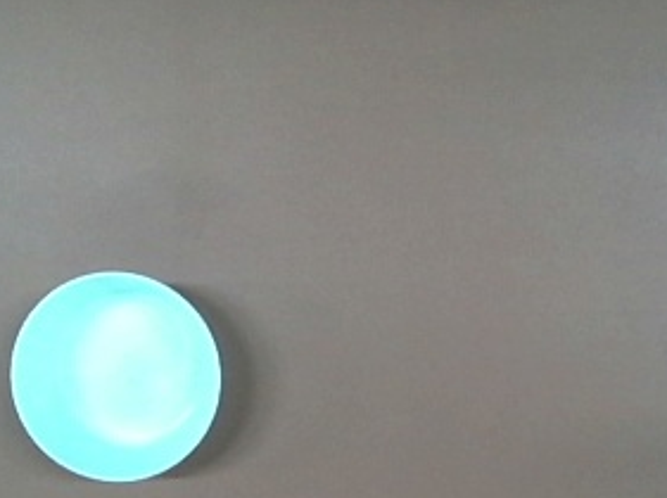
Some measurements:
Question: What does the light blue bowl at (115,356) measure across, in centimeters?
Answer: 12.1 cm

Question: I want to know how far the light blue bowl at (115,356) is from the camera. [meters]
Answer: 0.551 m

